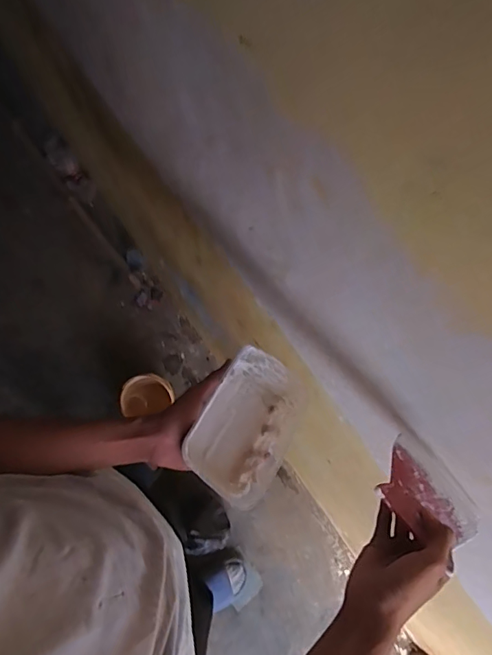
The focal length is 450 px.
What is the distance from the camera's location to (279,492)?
146.7cm

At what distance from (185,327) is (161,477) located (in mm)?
535

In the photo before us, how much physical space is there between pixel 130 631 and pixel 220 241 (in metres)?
0.591

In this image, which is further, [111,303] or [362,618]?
[111,303]

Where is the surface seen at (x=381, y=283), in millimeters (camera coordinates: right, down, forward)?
(134, -44, 447)

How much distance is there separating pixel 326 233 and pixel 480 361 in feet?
0.647

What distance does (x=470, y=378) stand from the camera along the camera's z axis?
1.328ft

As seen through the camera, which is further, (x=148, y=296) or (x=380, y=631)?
(x=148, y=296)

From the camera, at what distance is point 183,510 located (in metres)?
1.299

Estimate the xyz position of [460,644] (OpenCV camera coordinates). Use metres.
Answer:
(0.442, 0.655, 0.938)

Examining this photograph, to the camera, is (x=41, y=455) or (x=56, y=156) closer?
(x=41, y=455)

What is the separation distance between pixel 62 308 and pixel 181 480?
2.326ft

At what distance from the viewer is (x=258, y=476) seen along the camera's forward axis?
21.62 inches

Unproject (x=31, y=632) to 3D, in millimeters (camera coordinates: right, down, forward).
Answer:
(-134, 191, 283)

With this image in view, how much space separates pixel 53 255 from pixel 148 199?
658 mm

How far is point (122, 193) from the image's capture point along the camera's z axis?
1.245 meters

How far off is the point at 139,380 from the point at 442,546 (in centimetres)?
107.8

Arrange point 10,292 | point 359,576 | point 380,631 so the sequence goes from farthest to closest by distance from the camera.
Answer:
point 10,292 → point 359,576 → point 380,631

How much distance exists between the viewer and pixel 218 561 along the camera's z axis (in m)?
1.354

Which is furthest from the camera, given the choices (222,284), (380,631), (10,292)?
(10,292)

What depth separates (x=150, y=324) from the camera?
5.260ft

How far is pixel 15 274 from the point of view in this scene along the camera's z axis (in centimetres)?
157.0

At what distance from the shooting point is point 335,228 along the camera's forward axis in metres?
0.460
